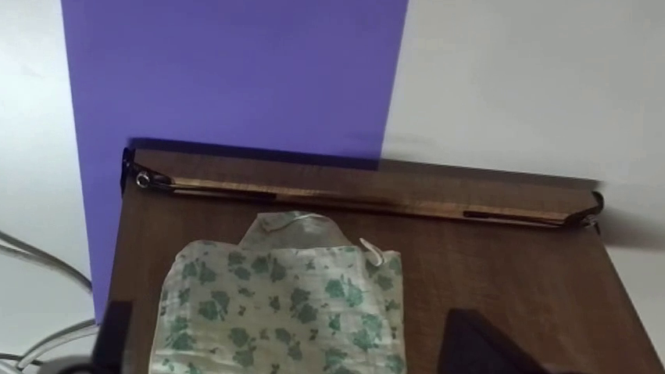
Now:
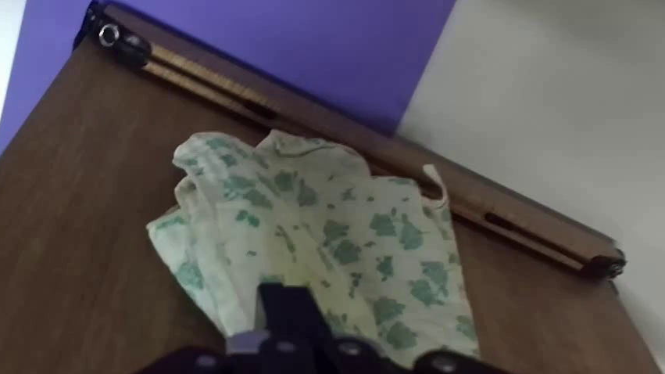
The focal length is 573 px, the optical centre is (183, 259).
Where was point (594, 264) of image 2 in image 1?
[570, 220]
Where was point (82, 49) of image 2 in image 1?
[129, 188]
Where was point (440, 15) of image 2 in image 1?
[390, 65]
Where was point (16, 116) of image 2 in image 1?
[97, 228]
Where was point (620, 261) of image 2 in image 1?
[595, 210]
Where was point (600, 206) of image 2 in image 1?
[576, 158]
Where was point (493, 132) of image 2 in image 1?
[463, 133]
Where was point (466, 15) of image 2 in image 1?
[412, 58]
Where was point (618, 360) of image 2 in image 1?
[585, 305]
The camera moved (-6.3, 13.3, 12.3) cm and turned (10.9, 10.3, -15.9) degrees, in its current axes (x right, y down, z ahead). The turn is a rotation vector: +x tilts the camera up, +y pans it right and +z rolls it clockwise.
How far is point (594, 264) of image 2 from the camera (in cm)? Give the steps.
In image 1: (570, 220)
Lens distortion: small
Without the rotation = (570, 220) rotated by (-10.9, -10.3, 15.9) degrees = (424, 413)
Disparity in x = 424 - 594 = -170 px
Pixels from centre = 424 - 183 = 241 px
Depth = (focal length * move right - pixels from centre * move ahead) / disparity = (573 * (-6.3) - 241 * 12.3) / (-170) = (-3609.9 - 2964.3) / (-170) = -6574.2 / (-170) = 38.7 cm
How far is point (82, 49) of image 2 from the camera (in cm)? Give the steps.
In image 1: (129, 188)
Lens distortion: small
Without the rotation = (129, 188) rotated by (-10.9, -10.3, 15.9) degrees = (31, 269)
Disparity in y = 269 - 49 = 220 px
Pixels from centre = 269 - 259 = 10 px
Depth = (focal length * move down - pixels from centre * move ahead) / disparity = (573 * 13.3 - 10 * 12.3) / 220 = (7620.9 - 123) / 220 = 7497.9 / 220 = 34.1 cm
